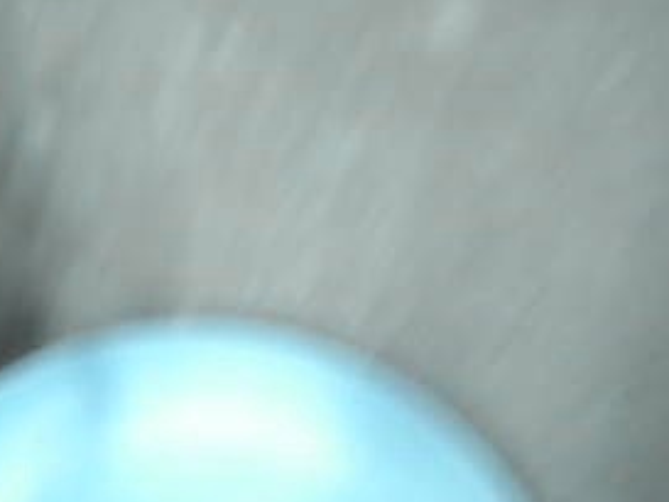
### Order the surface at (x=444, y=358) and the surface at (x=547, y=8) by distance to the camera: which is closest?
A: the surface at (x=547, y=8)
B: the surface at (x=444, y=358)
B

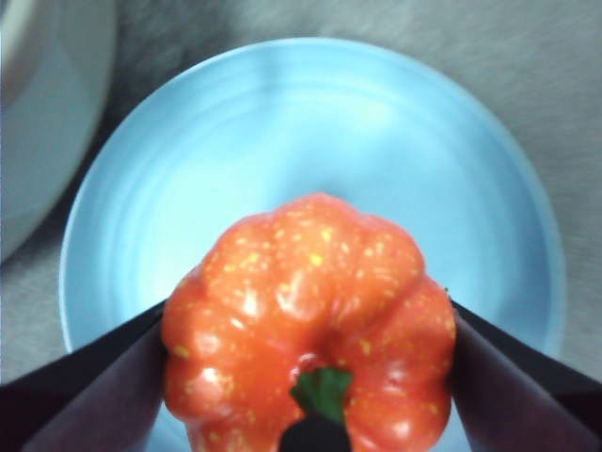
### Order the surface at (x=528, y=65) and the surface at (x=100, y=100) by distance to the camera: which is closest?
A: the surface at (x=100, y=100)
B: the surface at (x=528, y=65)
A

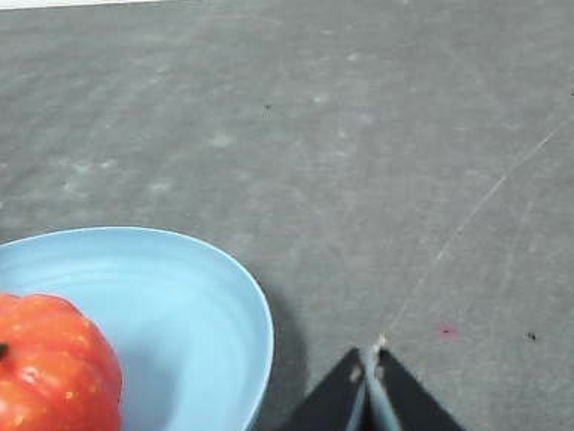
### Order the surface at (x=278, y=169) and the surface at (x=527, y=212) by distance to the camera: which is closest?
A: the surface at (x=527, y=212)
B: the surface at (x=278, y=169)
A

